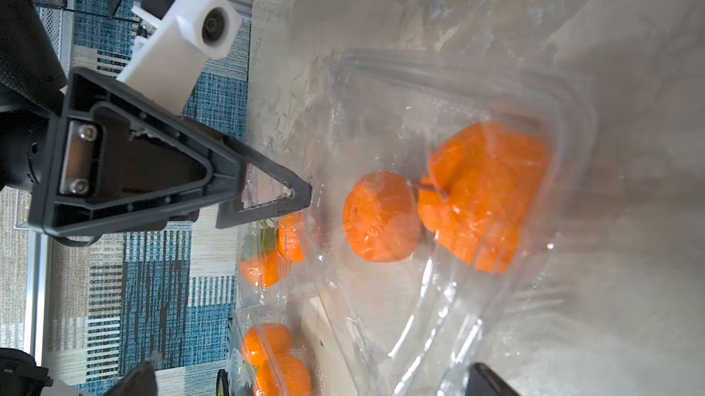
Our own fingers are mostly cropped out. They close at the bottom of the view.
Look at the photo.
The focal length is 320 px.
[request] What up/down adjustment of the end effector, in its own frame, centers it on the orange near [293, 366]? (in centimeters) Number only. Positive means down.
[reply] 21.9
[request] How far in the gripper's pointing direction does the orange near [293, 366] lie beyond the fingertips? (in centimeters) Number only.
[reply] 17.0
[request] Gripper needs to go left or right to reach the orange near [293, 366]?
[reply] left
